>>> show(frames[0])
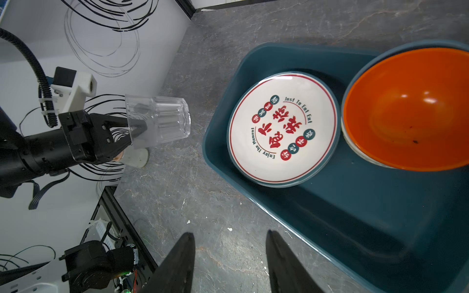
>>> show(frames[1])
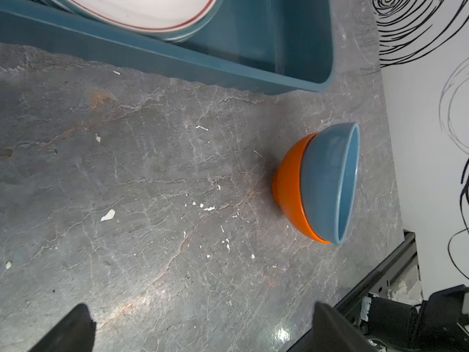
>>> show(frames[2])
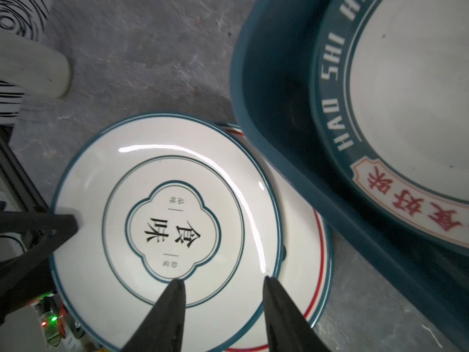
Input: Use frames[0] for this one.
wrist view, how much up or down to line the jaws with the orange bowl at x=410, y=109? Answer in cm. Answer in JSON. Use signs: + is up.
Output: {"up_cm": 3.9}
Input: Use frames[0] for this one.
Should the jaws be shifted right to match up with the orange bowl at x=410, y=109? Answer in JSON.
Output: {"estimate": true}
